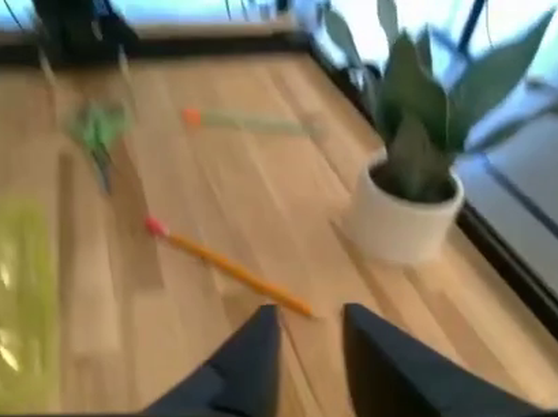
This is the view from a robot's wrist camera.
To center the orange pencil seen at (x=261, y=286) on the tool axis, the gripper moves 2.4 centimeters to the left and 12.0 centimeters down.
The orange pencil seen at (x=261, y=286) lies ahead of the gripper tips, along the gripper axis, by 26.9 centimeters.
